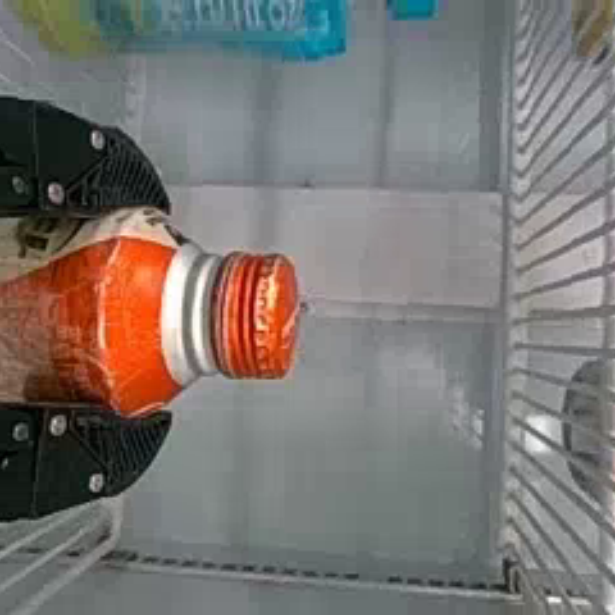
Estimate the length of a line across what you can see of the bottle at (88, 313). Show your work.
Actual size: about 4.4 cm
Endpoints: (88, 221), (88, 401)
Size in pixels = 401 - 221 = 180 px
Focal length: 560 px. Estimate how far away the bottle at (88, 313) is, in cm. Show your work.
Depth = focal length * actual size / size in pixels = 560 * 4.4 / 180 = 13.7 cm
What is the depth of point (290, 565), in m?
0.387
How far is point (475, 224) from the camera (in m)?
0.402
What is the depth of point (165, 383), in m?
0.140
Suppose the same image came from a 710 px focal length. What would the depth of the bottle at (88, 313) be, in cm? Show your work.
Depth = focal length * actual size / size in pixels = 710 * 4.4 / 180 = 17.4 cm
